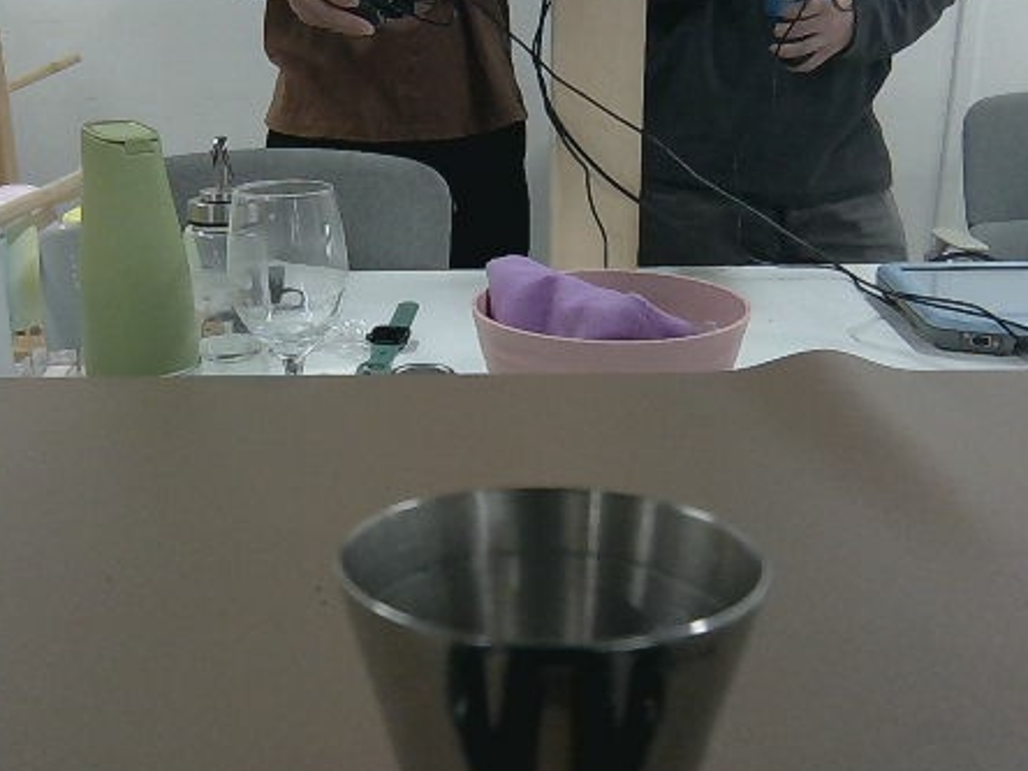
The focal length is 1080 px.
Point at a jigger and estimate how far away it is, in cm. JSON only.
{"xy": [554, 691], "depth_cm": 17.0}
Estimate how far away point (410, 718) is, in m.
0.190
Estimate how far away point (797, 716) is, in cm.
31.2
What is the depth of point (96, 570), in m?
0.398
